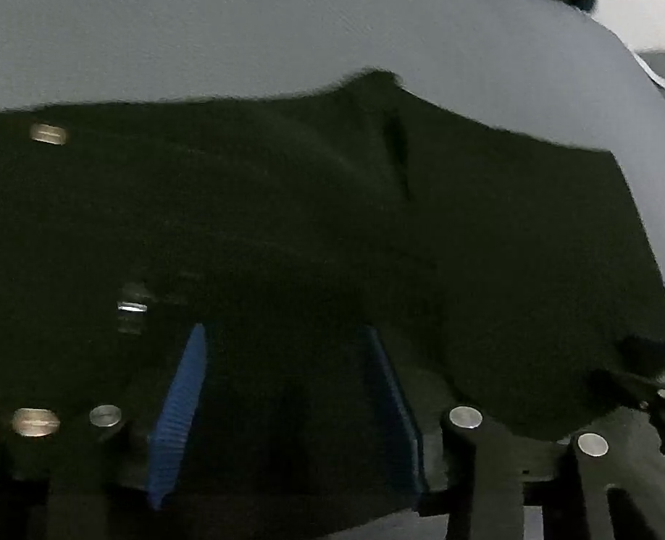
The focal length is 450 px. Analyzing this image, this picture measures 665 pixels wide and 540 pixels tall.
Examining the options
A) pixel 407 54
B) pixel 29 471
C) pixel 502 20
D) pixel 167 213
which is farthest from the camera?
pixel 502 20

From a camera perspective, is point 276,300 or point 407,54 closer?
point 276,300

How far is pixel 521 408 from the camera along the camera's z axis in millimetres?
208

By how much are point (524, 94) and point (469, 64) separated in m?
0.065

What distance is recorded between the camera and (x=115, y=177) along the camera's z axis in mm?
158

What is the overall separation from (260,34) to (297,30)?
31 mm

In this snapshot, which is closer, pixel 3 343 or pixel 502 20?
pixel 3 343

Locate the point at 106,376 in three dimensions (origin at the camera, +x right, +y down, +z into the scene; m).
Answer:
(-0.074, 0.038, 0.132)

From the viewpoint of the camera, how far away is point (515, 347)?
0.223m

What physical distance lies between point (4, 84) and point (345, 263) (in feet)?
0.699

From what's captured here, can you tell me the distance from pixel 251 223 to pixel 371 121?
10.6cm

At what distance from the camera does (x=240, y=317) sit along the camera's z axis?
0.532 ft

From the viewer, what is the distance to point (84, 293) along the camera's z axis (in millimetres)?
138

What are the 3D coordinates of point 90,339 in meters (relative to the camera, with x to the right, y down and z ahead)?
(-0.081, 0.026, 0.135)

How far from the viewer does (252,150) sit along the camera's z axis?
198 mm

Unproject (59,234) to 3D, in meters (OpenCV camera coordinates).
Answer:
(-0.097, -0.010, 0.138)

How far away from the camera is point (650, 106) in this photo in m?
0.545

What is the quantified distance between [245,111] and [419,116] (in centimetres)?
11.4

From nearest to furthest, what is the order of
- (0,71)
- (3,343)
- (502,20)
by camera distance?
(3,343), (0,71), (502,20)

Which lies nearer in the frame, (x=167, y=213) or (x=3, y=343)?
(x=3, y=343)

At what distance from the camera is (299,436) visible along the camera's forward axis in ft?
0.515

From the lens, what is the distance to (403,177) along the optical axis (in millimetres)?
238
